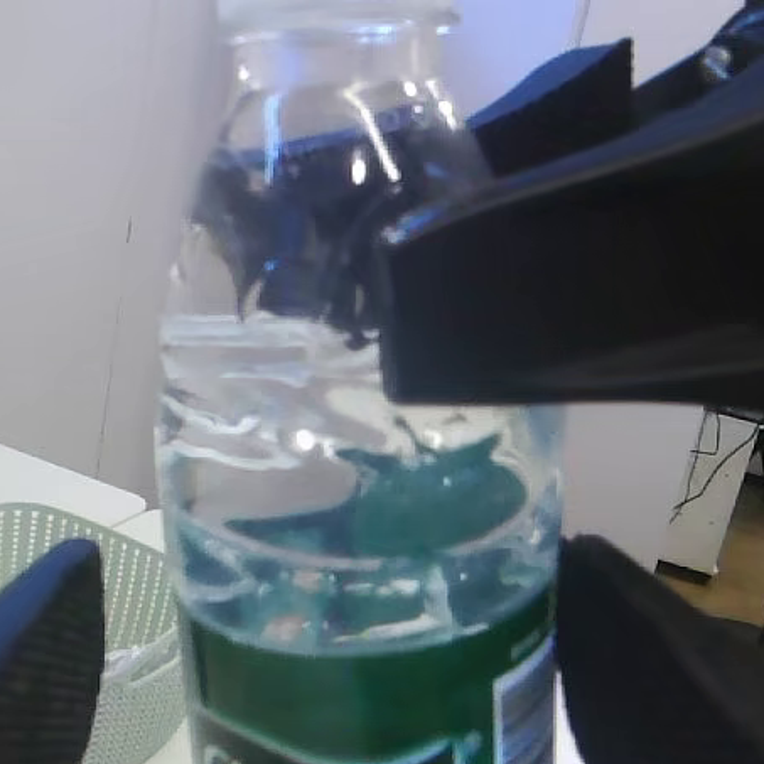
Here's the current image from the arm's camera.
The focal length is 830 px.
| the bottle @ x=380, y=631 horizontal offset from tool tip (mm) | right 5 |
